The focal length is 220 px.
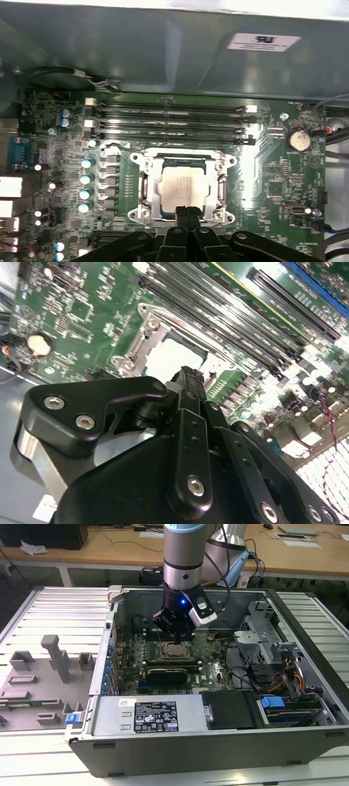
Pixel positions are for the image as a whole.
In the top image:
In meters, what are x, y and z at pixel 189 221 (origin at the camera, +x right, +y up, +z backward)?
(0.010, -0.055, -0.134)

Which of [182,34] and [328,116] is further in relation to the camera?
[328,116]

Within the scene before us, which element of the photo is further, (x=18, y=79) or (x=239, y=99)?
(x=239, y=99)

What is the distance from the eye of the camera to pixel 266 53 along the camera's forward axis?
0.386 feet

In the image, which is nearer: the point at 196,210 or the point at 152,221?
the point at 196,210

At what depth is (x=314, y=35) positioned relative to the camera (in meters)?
0.097

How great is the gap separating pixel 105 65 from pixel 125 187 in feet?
0.375

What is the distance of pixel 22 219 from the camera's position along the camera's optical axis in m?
0.195

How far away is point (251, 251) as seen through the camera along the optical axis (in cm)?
10.2

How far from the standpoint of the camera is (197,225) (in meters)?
0.128

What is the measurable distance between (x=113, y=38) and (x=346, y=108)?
252mm

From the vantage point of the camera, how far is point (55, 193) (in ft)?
0.678

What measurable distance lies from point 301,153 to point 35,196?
0.264 m

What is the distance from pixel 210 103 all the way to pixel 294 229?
0.490 feet

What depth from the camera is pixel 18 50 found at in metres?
0.130

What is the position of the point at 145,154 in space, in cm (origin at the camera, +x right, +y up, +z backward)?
(-2.7, -2.1, -20.9)

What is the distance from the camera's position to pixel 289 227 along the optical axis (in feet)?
0.694
